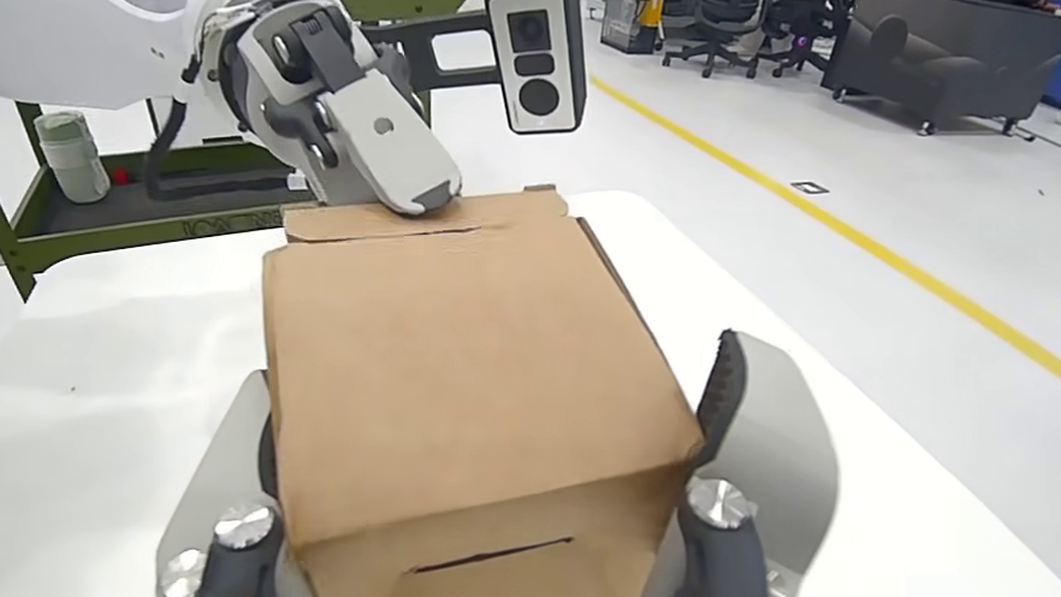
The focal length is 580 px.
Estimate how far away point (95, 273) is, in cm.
50.5
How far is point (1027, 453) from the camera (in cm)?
138.4
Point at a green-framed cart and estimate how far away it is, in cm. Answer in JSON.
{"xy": [223, 211], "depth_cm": 99.4}
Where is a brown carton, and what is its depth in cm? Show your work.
Position in the image: (485, 431)
Opposite edges: (277, 457), (668, 368)
Apparent span = √((668 − 277)² + (457 − 368)²) = 401 px
Real span ≈ 7.2 cm
Depth = focal length × real span / apparent span = 580 × 7.2 / 401 = 10.4 cm
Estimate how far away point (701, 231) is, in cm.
226.6
